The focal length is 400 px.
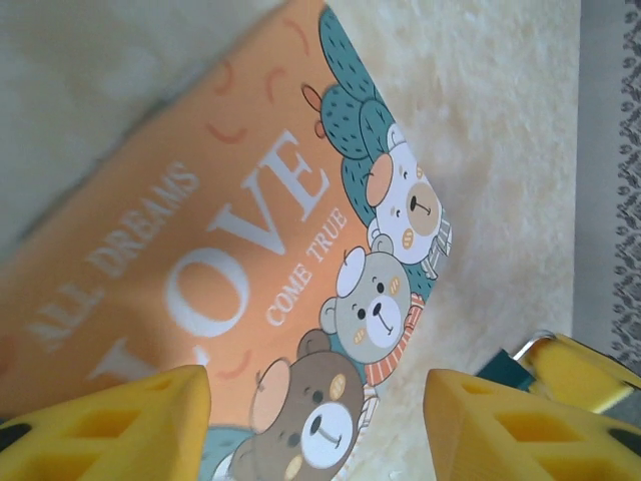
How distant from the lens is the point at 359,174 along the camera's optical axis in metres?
0.143

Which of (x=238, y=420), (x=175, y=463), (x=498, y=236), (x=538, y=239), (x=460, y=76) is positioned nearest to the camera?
(x=175, y=463)

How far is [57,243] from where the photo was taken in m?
0.083

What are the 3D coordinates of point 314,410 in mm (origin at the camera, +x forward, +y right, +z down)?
(135, 0, 57)

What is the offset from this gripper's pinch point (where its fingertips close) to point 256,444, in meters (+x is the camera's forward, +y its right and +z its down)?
(0.026, -0.018, 0.027)

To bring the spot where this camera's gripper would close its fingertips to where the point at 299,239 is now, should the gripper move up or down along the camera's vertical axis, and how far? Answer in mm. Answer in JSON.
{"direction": "up", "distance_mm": 35}

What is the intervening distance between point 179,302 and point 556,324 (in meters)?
0.574

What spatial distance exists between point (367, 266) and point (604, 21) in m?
0.658

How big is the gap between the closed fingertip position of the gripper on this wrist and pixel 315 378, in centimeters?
4.3

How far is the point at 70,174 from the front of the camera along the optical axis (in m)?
0.145

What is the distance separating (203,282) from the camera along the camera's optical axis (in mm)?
105

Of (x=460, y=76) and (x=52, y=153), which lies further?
(x=460, y=76)

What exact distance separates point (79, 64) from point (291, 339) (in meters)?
0.127

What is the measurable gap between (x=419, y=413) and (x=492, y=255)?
0.170m

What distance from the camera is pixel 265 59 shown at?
11.4cm

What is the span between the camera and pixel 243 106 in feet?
0.361

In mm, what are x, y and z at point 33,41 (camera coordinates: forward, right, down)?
(135, -97, -70)

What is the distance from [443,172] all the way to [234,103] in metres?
0.244

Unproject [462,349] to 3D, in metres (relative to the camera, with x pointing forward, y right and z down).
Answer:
(0.357, 0.135, 0.096)

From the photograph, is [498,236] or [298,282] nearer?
[298,282]

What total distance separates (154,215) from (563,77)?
57.3 cm

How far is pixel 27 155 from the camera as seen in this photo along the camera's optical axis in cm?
13.6

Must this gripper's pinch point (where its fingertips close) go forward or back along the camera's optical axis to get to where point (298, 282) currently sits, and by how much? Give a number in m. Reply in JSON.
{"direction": "forward", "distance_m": 0.034}

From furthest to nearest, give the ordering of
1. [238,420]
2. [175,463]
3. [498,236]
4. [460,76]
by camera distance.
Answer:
[498,236] → [460,76] → [238,420] → [175,463]

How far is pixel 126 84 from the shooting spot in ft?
0.513

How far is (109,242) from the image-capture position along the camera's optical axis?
0.292 ft

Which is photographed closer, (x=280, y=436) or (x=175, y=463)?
(x=175, y=463)
